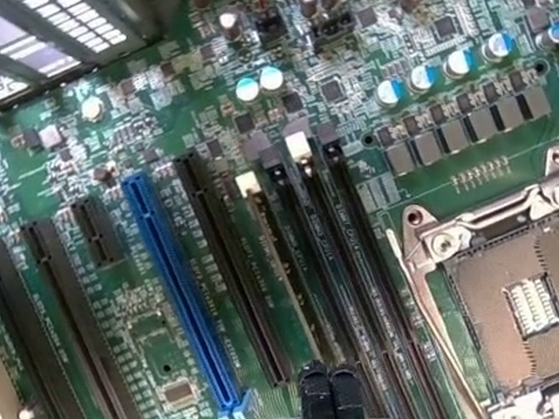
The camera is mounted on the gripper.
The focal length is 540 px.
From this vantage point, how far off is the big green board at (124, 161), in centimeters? 20.0 cm or so.
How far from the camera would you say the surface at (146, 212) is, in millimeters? Its depth is about 193 mm.
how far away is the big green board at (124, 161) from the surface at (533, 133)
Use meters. Approximately 0.149 m.
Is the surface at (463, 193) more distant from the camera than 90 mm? yes
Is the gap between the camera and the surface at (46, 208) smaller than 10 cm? no
